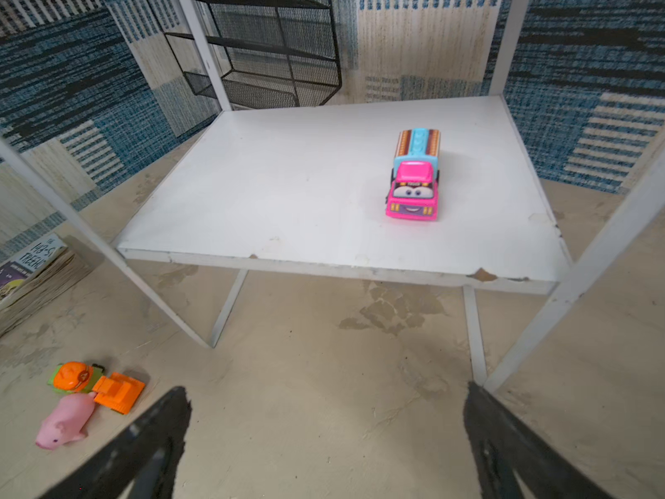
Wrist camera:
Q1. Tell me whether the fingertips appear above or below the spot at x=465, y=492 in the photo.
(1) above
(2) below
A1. 1

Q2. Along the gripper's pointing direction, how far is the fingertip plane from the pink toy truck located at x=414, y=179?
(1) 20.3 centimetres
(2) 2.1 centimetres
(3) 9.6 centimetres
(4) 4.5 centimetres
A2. 3

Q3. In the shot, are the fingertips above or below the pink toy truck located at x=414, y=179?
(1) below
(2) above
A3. 1

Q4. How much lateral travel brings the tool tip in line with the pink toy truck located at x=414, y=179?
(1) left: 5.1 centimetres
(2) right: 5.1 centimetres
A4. 2

